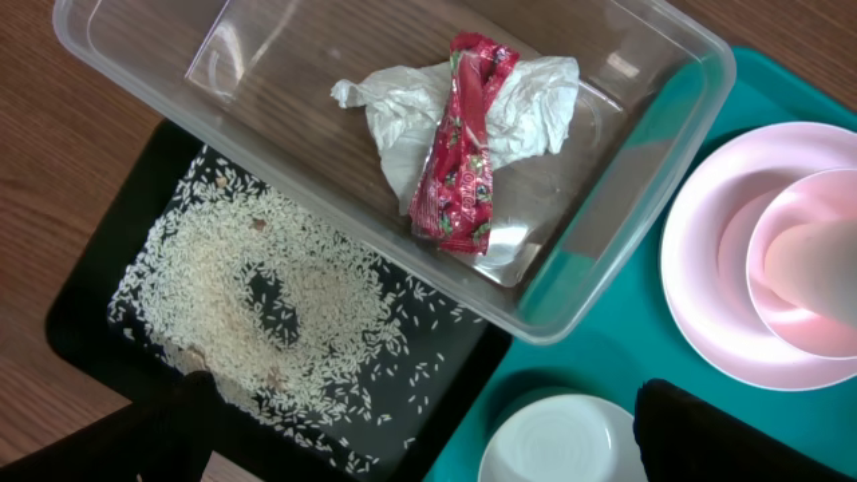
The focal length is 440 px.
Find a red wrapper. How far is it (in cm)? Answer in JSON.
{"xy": [450, 212], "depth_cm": 27.0}
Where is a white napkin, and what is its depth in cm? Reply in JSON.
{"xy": [403, 94], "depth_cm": 26.0}
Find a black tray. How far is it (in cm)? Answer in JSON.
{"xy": [87, 343], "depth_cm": 31.3}
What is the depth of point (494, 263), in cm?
32.2
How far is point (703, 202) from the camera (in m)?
0.31
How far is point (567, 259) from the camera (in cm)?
28.3
